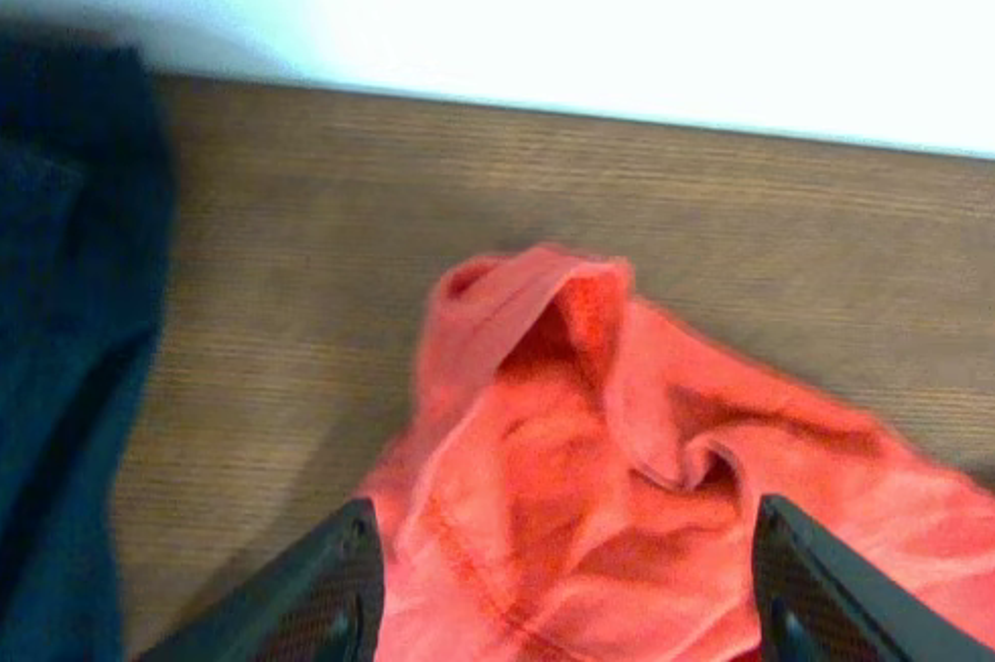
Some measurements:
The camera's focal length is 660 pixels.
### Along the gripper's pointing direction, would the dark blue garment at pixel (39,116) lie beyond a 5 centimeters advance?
yes

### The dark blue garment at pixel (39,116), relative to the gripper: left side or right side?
left

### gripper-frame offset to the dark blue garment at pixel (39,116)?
left by 13.4 centimeters, then up by 4.1 centimeters, then forward by 9.7 centimeters

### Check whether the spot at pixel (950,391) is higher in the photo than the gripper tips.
yes

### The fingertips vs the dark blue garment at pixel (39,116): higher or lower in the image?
lower

